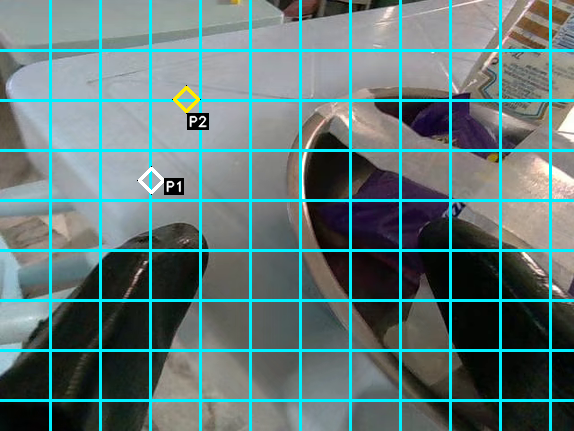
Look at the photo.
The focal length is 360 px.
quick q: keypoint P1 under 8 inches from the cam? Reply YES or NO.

YES

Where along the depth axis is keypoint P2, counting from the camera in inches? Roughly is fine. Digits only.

8

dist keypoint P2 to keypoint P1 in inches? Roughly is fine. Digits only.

3

